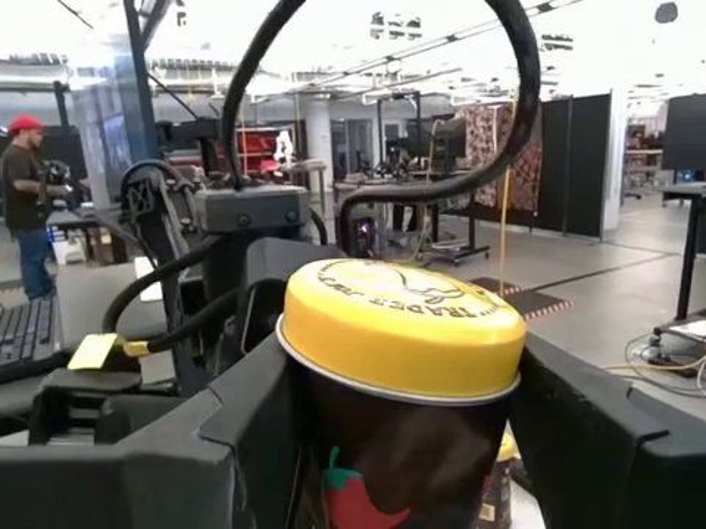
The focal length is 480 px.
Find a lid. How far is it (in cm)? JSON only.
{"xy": [403, 331], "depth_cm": 7.8}
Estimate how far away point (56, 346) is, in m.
0.890
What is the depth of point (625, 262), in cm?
453.8
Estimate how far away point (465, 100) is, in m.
5.444
